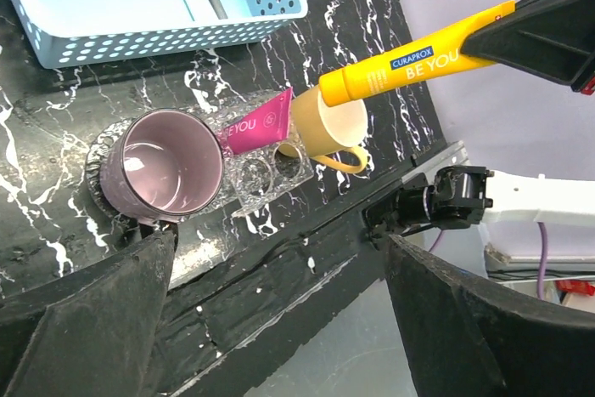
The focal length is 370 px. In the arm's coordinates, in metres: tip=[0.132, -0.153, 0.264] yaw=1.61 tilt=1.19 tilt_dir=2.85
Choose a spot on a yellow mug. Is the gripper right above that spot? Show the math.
Yellow mug: at (330, 127)
Where the gripper would land: (108, 256)
Offset right in the picture: about 0.187 m
Offset up in the picture: about 0.141 m
Picture right, in the arm's axes = (cos(yaw), sin(yaw)) = (cos(1.61), sin(1.61)) = (-0.039, 0.999)
Picture up, in the arm's axes = (-sin(yaw), cos(yaw)) = (-0.999, -0.039)
Move = offset right * picture right + offset up * picture up = 0.187 * (-0.039, 0.999) + 0.141 * (-0.999, -0.039) = (-0.148, 0.181) m
Target = tip + move = (0.132, -0.153) + (-0.148, 0.181) = (-0.016, 0.028) m
Length of the move = sqrt((-0.148)^2 + 0.181^2) = 0.234 m
Lined up (within 0.02 m)? 0.234 >= 0.02, so no
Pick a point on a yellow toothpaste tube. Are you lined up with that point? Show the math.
Yellow toothpaste tube: at (428, 59)
Where the gripper would land: (108, 256)
Offset right in the picture: about 0.154 m
Offset up in the picture: about 0.146 m
Picture right, in the arm's axes = (cos(yaw), sin(yaw)) = (cos(1.61), sin(1.61)) = (-0.039, 0.999)
Picture up, in the arm's axes = (-sin(yaw), cos(yaw)) = (-0.999, -0.039)
Move = offset right * picture right + offset up * picture up = 0.154 * (-0.039, 0.999) + 0.146 * (-0.999, -0.039) = (-0.152, 0.148) m
Target = tip + move = (0.132, -0.153) + (-0.152, 0.148) = (-0.020, -0.005) m
Length of the move = sqrt((-0.152)^2 + 0.148^2) = 0.212 m
Lined up (within 0.02 m)? 0.212 >= 0.02, so no
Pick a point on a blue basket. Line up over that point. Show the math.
Blue basket: at (115, 31)
Where the gripper would land: (108, 256)
Offset right in the picture: about -0.032 m
Offset up in the picture: about 0.173 m
Picture right, in the arm's axes = (cos(yaw), sin(yaw)) = (cos(1.61), sin(1.61)) = (-0.039, 0.999)
Picture up, in the arm's axes = (-sin(yaw), cos(yaw)) = (-0.999, -0.039)
Move = offset right * picture right + offset up * picture up = -0.032 * (-0.039, 0.999) + 0.173 * (-0.999, -0.039) = (-0.172, -0.039) m
Target = tip + move = (0.132, -0.153) + (-0.172, -0.039) = (-0.040, -0.192) m
Length of the move = sqrt((-0.172)^2 + (-0.039)^2) = 0.176 m
Lined up before the move (within 0.02 m)? 0.176 >= 0.02, so no
